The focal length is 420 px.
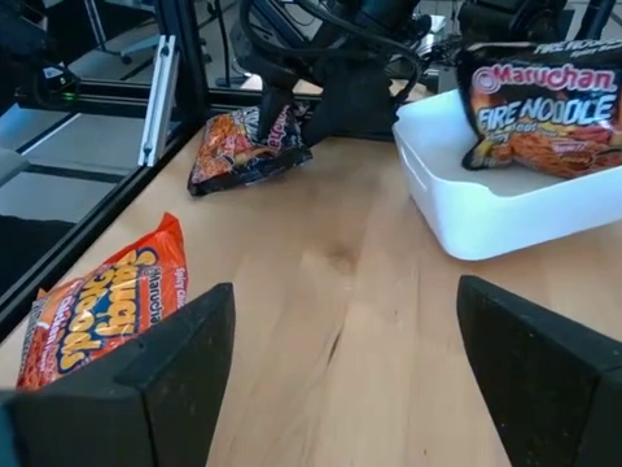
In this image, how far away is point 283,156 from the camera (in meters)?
0.412

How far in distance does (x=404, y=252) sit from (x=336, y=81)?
0.155m

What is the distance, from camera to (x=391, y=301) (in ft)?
1.014

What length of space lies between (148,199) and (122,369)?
0.387 meters

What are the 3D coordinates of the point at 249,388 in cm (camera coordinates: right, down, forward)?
(-3.8, 9.6, 25.9)

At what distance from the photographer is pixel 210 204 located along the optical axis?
0.409 metres

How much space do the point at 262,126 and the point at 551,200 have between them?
0.265 meters

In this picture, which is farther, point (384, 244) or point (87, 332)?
point (384, 244)

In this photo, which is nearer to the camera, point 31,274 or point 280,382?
point 280,382

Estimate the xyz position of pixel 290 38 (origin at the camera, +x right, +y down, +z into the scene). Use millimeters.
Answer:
(-21, -206, 438)

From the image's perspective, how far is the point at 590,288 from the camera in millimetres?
313

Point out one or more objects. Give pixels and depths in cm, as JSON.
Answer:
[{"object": "tray wall", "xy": [535, 200], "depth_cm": 28.0}]

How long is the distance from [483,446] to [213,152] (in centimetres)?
34.5

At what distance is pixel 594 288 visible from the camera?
1.027 feet

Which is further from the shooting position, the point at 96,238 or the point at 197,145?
the point at 197,145

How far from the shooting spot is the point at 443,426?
238 mm

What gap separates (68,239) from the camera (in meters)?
0.365

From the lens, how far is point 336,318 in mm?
299
